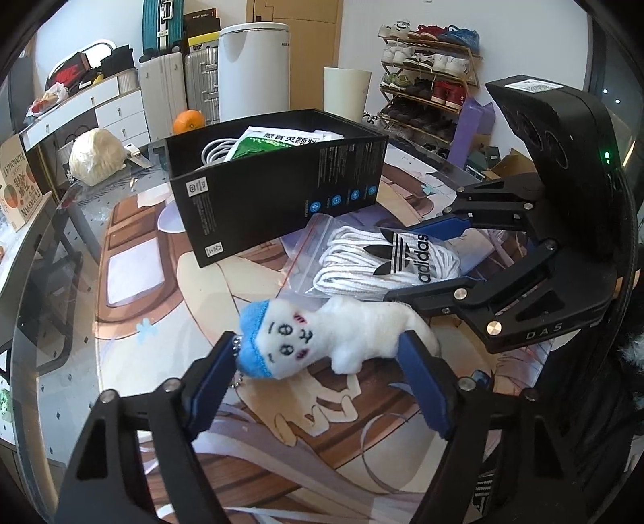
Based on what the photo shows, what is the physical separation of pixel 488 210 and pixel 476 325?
9.0 cm

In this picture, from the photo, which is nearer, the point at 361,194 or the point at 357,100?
the point at 361,194

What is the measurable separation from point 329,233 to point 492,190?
140mm

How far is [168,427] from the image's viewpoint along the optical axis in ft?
0.16

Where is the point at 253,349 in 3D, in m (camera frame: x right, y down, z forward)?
(-0.029, 0.035, 0.100)

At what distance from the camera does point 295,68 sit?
1752mm

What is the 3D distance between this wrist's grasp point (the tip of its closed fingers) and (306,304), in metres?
0.03

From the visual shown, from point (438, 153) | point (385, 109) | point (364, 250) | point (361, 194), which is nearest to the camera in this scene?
point (364, 250)

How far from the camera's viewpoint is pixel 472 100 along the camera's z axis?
0.94m

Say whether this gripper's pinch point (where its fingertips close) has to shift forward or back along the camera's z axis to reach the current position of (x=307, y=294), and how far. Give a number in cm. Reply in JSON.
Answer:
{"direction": "forward", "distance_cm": 3.2}

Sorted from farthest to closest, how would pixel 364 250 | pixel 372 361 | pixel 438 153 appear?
pixel 438 153 > pixel 364 250 > pixel 372 361

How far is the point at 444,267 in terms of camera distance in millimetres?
152

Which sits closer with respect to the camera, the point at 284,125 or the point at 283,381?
the point at 283,381

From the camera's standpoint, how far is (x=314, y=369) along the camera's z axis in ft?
0.42

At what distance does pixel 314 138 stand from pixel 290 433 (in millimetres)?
230

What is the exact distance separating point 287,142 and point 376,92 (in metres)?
2.17

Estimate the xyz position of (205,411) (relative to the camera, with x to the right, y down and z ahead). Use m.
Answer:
(-0.040, 0.050, 0.068)

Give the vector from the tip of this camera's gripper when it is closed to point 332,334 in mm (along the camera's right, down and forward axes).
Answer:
(6, -4, -19)

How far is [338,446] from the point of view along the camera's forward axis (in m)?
0.10

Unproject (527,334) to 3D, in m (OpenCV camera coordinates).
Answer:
(0.093, 0.030, 0.079)

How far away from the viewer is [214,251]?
16.9 centimetres

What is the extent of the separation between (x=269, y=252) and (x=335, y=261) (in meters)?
0.06

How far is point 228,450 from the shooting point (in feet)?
0.30

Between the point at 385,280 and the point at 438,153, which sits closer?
the point at 385,280

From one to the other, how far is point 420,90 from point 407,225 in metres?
1.60

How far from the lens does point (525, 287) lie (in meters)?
0.10

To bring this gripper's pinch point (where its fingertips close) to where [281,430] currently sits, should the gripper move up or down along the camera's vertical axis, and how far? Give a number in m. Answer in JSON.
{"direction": "down", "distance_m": 0.046}
